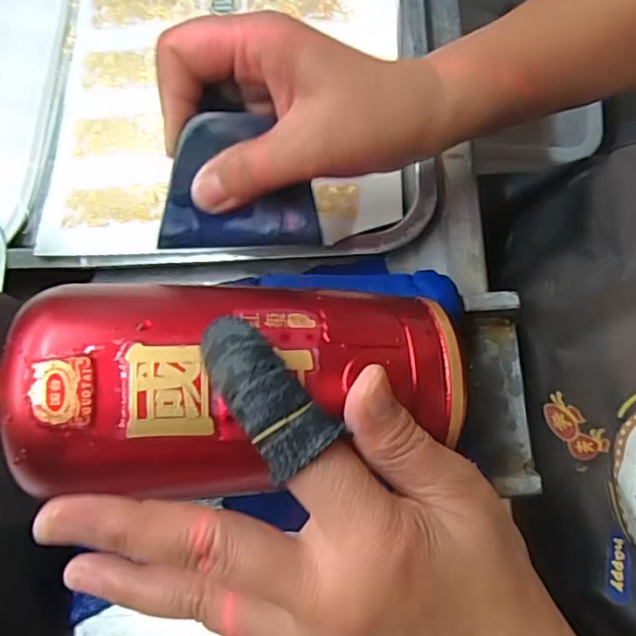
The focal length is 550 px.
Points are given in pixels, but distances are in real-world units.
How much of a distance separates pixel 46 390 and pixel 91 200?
196mm

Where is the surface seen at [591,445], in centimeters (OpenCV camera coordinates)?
(13.5, 6.4, 26.0)

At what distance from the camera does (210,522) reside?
168mm

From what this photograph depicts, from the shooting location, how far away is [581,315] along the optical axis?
0.228m

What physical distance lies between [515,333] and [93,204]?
0.835 feet

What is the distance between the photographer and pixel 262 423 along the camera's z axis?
0.170m

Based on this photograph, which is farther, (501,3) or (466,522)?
(501,3)

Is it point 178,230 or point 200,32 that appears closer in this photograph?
point 200,32

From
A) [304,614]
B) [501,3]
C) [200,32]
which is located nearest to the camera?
[304,614]

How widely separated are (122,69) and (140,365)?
0.876 feet

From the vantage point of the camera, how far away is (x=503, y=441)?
28.0 centimetres

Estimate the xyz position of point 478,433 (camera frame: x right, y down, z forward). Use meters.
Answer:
(0.086, 0.062, 0.286)

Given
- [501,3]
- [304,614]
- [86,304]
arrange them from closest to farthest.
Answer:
[304,614]
[86,304]
[501,3]

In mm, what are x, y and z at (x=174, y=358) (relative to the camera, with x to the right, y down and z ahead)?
(-47, 14, 186)

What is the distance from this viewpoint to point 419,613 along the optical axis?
17.0cm

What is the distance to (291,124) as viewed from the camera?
0.235 metres

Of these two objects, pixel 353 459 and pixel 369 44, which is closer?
pixel 353 459

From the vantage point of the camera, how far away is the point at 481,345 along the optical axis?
0.960 ft

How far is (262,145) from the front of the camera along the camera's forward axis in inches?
9.36

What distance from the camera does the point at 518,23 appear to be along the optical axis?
0.276m

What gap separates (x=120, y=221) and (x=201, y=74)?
123 millimetres

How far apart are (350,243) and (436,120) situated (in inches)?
3.33

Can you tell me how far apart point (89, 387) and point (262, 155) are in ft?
0.385
